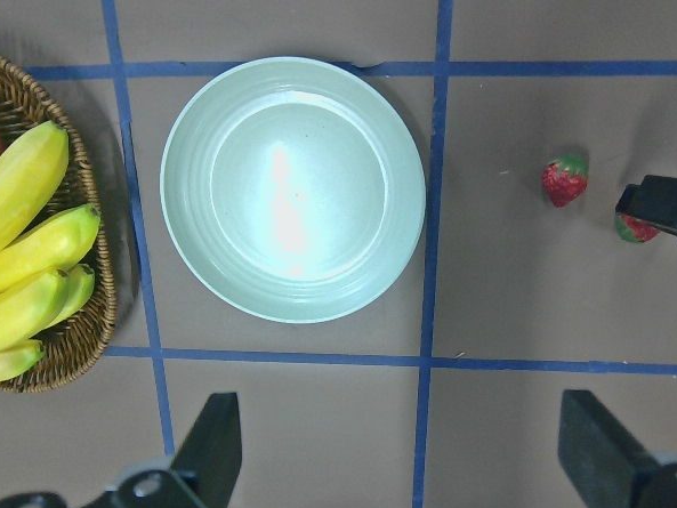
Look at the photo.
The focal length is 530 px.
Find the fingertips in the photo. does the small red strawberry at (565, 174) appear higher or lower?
The small red strawberry at (565, 174) is higher in the photo.
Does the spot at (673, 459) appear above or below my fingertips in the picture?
The spot at (673, 459) appears below the fingertips in the picture.
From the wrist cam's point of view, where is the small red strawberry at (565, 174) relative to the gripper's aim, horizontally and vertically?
Approximately 13 cm right and 6 cm up.
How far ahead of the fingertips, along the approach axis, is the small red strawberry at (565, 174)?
Close to 23 cm.
